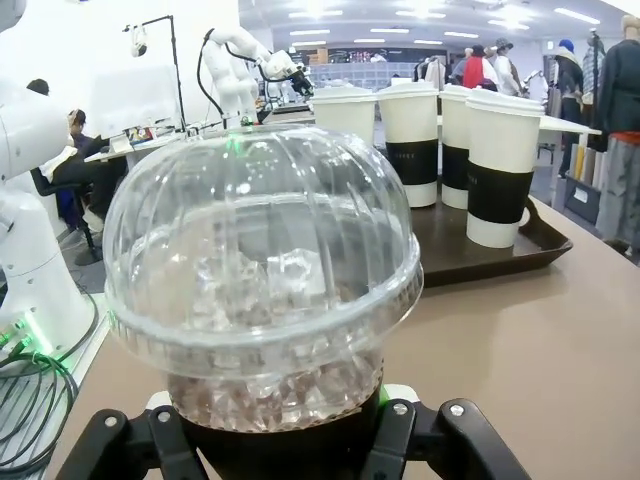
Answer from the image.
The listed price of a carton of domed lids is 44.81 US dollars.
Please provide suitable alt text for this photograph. A robotic gripper holds an iced drink with a clear domed lid near a tray of white cups.
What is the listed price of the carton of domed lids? 44.81 US dollars
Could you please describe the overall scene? In the foreground, a black gripper holds a cup containing ice beneath a transparent domed lid, beside a dark tray of white lidded cups on a tan table. The background is a bright indoor space with white robotic arms, a person seated at a desk, and clothing displayed on the right.
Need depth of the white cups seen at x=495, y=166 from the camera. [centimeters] 33.5 cm
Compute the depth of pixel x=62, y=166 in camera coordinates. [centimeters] 207.6 cm
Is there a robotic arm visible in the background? Yes, a white robotic arm is visible in the background.
